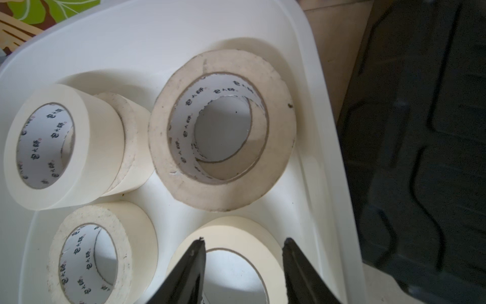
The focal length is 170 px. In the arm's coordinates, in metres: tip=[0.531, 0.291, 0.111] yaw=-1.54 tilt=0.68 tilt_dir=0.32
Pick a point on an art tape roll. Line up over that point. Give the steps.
Art tape roll: at (76, 284)
Where the gripper would land: (261, 219)
Gap right in the picture ≈ -0.211 m
Gap up in the picture ≈ -0.074 m
Picture right, in the arm's axes = (cos(yaw), sin(yaw)) = (cos(-1.54), sin(-1.54)) = (0.031, -1.000)
Picture up, in the arm's axes = (-sin(yaw), cos(yaw)) = (1.000, 0.031)
Move = gap right * picture right + gap up * picture up = -0.211 * (0.031, -1.000) + (-0.074) * (1.000, 0.031) = (-0.081, 0.209) m
Goal = tip + move = (0.531, 0.291) + (-0.081, 0.209) = (0.450, 0.500) m
Length of the move = sqrt((-0.081)^2 + 0.209^2) = 0.224 m
Lined up already (within 0.02 m)? 0.224 >= 0.02, so no
